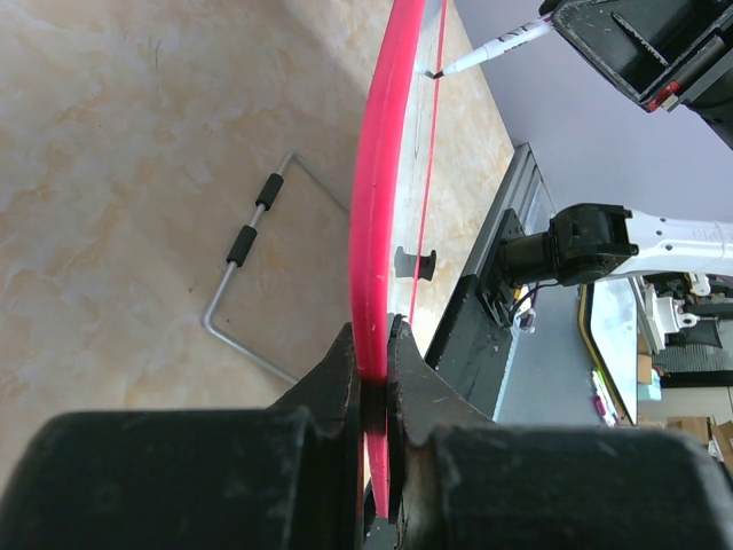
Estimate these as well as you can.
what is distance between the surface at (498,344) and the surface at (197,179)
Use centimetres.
41.3
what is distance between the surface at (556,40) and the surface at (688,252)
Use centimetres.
39.4
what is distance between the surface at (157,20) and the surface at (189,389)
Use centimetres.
21.6
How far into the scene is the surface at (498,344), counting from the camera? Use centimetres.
55.2
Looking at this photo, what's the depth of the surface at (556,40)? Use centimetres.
68.7
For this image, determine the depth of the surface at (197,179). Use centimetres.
26.6
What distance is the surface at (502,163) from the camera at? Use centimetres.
69.4
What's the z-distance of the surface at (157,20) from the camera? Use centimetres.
26.2
